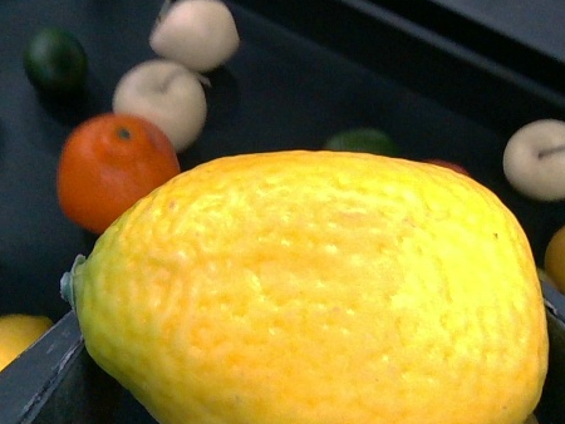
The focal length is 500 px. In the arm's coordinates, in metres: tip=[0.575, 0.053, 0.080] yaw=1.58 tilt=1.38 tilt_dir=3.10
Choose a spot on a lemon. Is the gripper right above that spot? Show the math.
Lemon: at (314, 311)
Going straight down, the gripper lands at: (315, 291)
Gap right in the picture ≈ -0.009 m
Gap up in the picture ≈ -0.023 m
Picture right, in the arm's axes = (cos(yaw), sin(yaw)) = (cos(1.58), sin(1.58)) = (-0.009, 1.000)
Picture up, in the arm's axes = (-sin(yaw), cos(yaw)) = (-1.000, -0.009)
Move = gap right * picture right + gap up * picture up = -0.009 * (-0.009, 1.000) + (-0.023) * (-1.000, -0.009) = (0.023, -0.009) m
Target = tip + move = (0.575, 0.053) + (0.023, -0.009) = (0.598, 0.044) m
Distance to move = sqrt(0.023^2 + (-0.009)^2) = 0.025 m
Lined up (within 0.02 m)? 0.025 >= 0.02, so no
